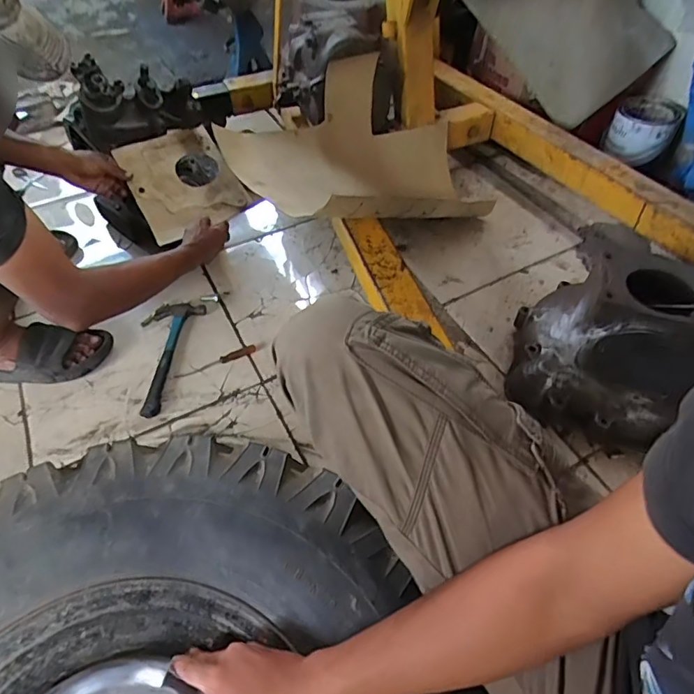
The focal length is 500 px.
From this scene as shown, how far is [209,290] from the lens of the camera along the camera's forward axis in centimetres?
106.3

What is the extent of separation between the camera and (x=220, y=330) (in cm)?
99.9

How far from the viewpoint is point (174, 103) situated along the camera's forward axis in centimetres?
97.5

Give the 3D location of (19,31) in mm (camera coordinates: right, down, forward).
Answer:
(-385, -371, 586)

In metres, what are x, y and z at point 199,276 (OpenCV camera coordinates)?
(-0.319, -0.151, 1.076)

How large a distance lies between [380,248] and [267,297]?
28.6 centimetres

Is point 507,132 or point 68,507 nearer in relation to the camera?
point 68,507

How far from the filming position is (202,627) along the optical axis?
54.6 cm

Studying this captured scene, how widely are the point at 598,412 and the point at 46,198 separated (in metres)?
1.348

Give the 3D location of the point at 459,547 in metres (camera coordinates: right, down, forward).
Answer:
(0.095, 0.170, 0.422)

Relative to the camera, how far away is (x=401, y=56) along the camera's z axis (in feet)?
3.505

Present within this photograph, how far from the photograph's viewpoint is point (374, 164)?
1102mm

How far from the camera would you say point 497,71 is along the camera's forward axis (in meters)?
1.213

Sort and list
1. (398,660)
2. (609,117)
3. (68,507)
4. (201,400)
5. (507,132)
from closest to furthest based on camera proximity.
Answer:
(398,660)
(68,507)
(201,400)
(609,117)
(507,132)

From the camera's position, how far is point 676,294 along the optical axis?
0.746 meters

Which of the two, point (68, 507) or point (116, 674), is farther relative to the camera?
point (68, 507)

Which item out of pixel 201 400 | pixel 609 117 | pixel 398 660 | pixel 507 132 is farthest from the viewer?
pixel 507 132

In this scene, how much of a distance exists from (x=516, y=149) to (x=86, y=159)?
892mm

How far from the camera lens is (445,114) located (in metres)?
1.148

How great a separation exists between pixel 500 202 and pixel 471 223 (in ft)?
0.378

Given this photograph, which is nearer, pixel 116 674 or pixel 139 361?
pixel 116 674

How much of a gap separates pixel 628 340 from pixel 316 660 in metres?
0.608

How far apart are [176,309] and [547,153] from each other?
852mm
